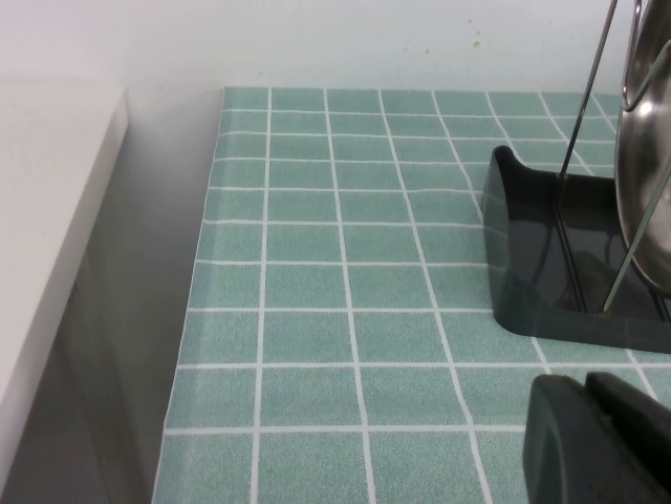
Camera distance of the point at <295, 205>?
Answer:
44.4 cm.
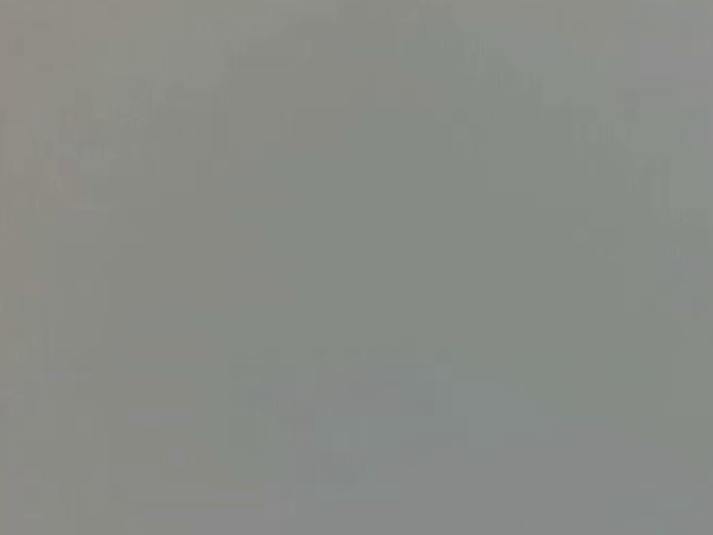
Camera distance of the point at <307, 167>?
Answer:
30.8 cm.
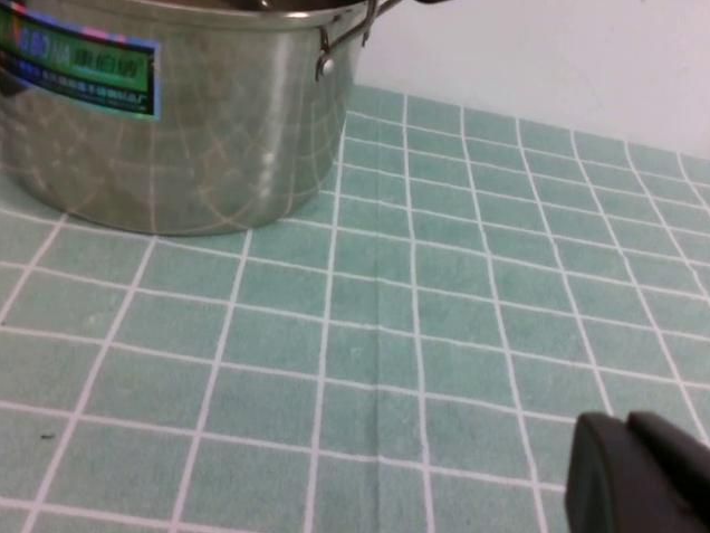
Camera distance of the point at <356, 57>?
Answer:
39.1 cm.
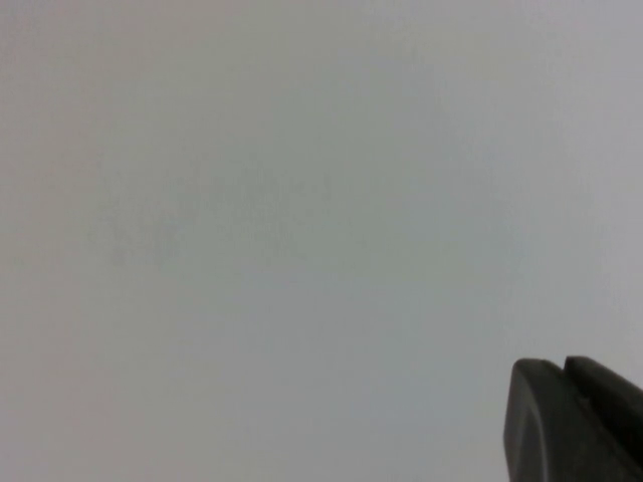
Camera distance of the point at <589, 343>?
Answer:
42.5 cm.
